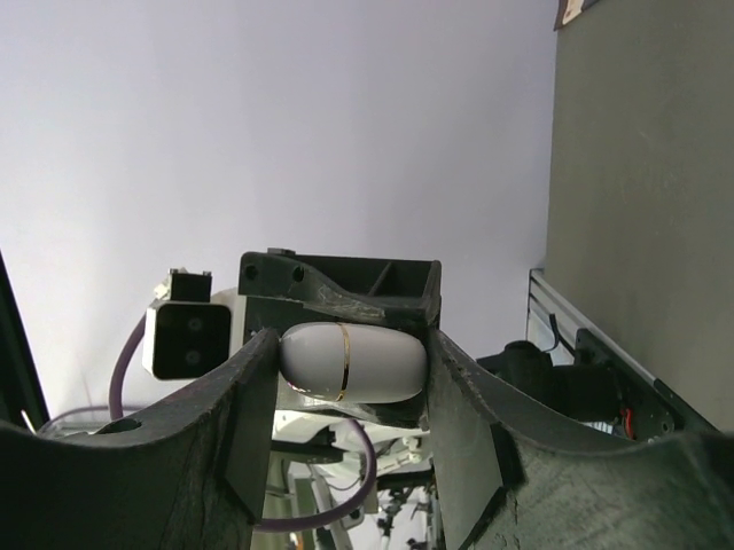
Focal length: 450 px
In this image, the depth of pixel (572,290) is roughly 0.603m.
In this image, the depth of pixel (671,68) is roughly 0.374m.
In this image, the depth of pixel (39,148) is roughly 0.705m.
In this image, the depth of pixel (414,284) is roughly 0.207m.
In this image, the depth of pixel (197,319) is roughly 0.246m.
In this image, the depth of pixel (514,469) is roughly 0.061m.
